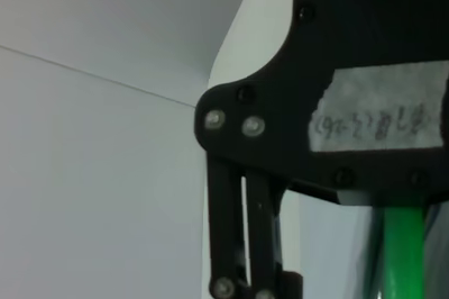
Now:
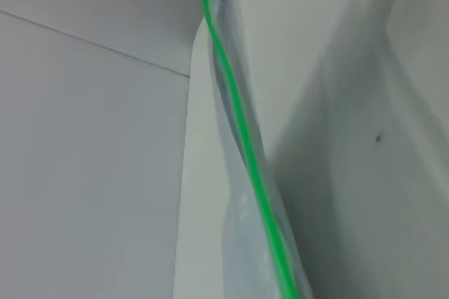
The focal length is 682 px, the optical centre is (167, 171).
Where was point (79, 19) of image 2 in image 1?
[94, 56]
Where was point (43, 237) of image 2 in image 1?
[64, 280]
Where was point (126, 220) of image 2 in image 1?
[148, 260]
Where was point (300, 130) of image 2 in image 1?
hidden
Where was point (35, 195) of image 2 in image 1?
[55, 236]
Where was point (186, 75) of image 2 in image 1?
hidden
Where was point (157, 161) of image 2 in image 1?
[177, 197]
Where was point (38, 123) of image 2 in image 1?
[56, 162]
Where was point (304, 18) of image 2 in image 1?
hidden
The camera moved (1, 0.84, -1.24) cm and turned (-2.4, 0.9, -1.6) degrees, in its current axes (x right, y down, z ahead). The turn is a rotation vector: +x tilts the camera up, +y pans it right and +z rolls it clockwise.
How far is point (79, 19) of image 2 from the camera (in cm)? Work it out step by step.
Match in image 1: (94, 56)
Lens distortion: small
Without the rotation = (94, 56) rotated by (2.4, -0.9, 1.6) degrees = (86, 24)
Parallax in x = 86 − 79 = 7 px, too small to triangulate
Estimated depth ≈ 80.2 cm
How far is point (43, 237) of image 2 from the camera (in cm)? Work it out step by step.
Match in image 1: (64, 280)
Lens distortion: small
Without the rotation = (64, 280) rotated by (2.4, -0.9, 1.6) degrees = (51, 248)
Parallax in y = 248 − 237 = 11 px
Pixels from centre = 248 − 171 = 77 px
Depth = (focal length × move down − pixels from centre × move ahead) / parallax = (682 × 0.84 − 77 × (-1.24)) / 11 = (572.88 − (-95.48)) / 11 = 668.36 / 11 = 60.8 cm
